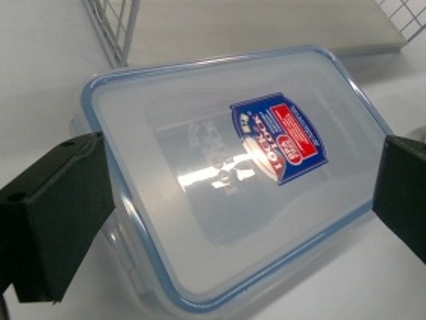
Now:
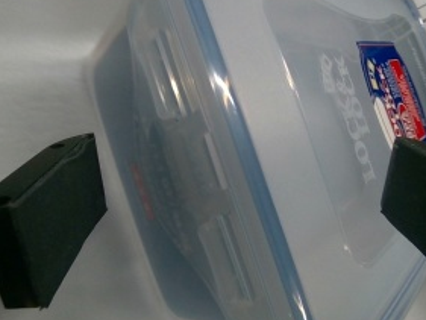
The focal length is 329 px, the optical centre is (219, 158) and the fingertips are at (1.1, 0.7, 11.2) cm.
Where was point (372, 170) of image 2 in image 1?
[236, 186]
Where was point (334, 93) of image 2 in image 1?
[199, 145]
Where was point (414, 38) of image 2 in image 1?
[321, 80]
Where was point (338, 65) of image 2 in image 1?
[206, 126]
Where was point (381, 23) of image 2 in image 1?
[270, 82]
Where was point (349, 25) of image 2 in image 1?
[225, 96]
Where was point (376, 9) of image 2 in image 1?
[267, 73]
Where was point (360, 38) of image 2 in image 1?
[235, 101]
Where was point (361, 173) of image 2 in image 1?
[225, 190]
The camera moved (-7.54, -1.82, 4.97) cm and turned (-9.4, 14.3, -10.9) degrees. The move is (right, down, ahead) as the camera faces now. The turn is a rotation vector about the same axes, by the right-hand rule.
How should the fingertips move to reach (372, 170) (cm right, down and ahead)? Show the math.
Same point in image 1: (236, 186)
Lens distortion: small
With the camera's turn undone = (236, 186) rotated by (9.4, -14.3, 10.9) degrees = (153, 127)
Shift in x = 153 - 372 = -219 px
Pixels from centre = 153 - 219 = -66 px
Depth = (focal length × move right - pixels from centre × move ahead) / shift = (329 × (-7.54) - (-66) × 4.97) / (-219) = (-2480.66 - (-328.02)) / (-219) = -2152.64 / (-219) = 9.8 cm
Right of the camera = (x - centre x) × depth / focal length = (372 - 219) × 9.8 / 329 = 4.6 cm
Down from the camera = (y - centre y) × depth / focal length = (170 - 158) × 9.8 / 329 = 0.4 cm
Offset = (right, down, depth) - fingertips = (4.6, 0.4, 9.8) - (1.1, 0.7, 11.2) = (3.5, -0.3, -1.4) cm
If I closed now, would that point be between the fingertips? maybe
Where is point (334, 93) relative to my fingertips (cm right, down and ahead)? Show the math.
Same point in image 1: (199, 145)
Lens distortion: small
With the camera's turn undone = (199, 145) rotated by (9.4, -14.3, 10.9) degrees = (121, 76)
Shift in x = 121 - 334 = -213 px
Pixels from centre = 121 - 219 = -98 px
Depth = (focal length × move right - pixels from centre × move ahead) / shift = (329 × (-7.54) - (-98) × 4.97) / (-213) = (-2480.66 - (-487.06)) / (-213) = -1993.6 / (-213) = 9.4 cm
Right of the camera = (x - centre x) × depth / focal length = (334 - 219) × 9.4 / 329 = 3.3 cm
Down from the camera = (y - centre y) × depth / focal length = (93 - 158) × 9.4 / 329 = -1.9 cm
Offset = (right, down, depth) - fingertips = (3.3, -1.9, 9.4) - (1.1, 0.7, 11.2) = (2.2, -2.6, -1.8) cm
If I closed now, would that point be between the fingertips? no
